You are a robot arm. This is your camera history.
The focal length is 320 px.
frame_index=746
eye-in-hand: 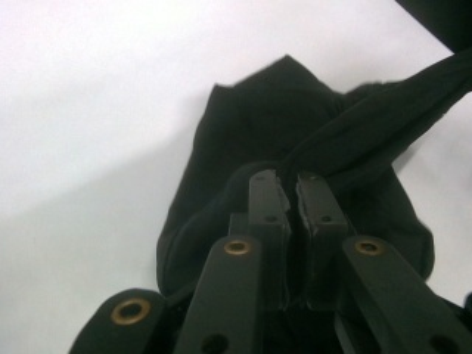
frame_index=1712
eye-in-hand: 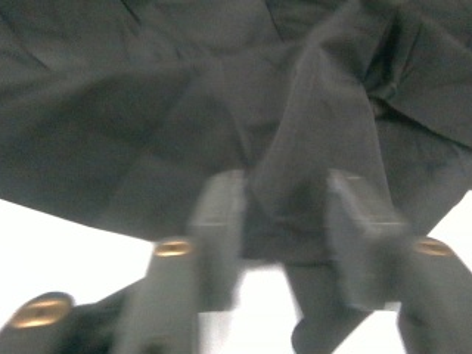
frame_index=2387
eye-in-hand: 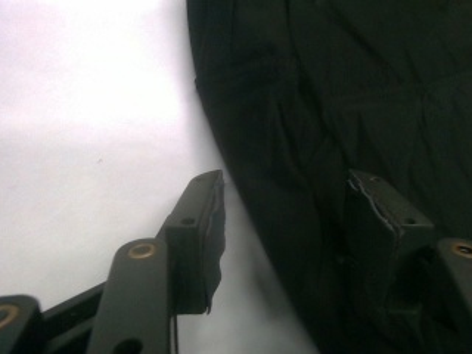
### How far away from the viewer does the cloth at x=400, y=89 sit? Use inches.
6.1 inches

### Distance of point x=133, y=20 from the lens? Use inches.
4.8 inches

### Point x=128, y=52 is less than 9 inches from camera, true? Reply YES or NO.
YES

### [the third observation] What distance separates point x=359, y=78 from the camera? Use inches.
5.6 inches

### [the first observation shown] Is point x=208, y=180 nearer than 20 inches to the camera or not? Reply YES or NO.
YES

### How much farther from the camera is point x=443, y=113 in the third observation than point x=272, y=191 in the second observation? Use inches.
2.3 inches

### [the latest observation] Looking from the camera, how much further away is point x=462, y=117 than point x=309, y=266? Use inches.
3.0 inches

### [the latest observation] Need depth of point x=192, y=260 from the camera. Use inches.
2.6 inches

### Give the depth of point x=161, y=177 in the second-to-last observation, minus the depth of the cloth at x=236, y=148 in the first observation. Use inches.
-5.9 inches

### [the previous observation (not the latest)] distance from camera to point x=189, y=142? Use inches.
4.3 inches

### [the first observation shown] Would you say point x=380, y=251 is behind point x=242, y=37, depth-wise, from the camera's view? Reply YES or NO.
NO

